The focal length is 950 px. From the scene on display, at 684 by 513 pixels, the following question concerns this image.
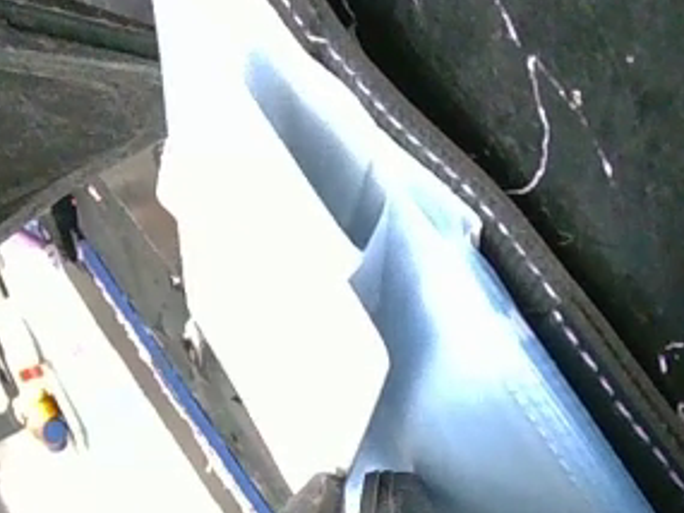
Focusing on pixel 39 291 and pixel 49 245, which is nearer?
pixel 49 245

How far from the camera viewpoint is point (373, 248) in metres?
0.120

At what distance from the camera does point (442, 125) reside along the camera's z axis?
0.115 metres

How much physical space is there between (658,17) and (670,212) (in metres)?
0.017

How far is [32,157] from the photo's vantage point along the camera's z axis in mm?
172

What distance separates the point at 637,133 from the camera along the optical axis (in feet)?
0.282

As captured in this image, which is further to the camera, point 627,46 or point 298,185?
point 298,185

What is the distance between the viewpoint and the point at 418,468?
0.433 feet

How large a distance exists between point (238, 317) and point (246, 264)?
1.6 cm

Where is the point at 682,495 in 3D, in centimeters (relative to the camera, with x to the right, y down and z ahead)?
(3.5, 2.4, 9.3)

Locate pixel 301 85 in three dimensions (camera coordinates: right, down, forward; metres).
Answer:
(-0.005, -0.023, 0.131)

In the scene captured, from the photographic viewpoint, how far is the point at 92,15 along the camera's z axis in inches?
6.71

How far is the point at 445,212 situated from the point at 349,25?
1.21 inches

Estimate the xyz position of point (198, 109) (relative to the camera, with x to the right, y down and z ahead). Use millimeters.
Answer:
(-22, -22, 152)

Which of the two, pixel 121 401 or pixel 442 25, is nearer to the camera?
pixel 442 25

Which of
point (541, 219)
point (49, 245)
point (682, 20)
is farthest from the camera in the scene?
point (49, 245)

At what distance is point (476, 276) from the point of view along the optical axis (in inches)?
4.19

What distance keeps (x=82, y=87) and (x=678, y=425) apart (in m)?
0.115

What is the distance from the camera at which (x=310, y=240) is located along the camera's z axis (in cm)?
13.3

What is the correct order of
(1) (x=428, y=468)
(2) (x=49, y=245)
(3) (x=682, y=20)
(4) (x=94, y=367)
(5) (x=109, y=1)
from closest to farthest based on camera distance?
(3) (x=682, y=20), (1) (x=428, y=468), (5) (x=109, y=1), (2) (x=49, y=245), (4) (x=94, y=367)

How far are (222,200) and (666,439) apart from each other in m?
0.088

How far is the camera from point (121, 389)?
477mm
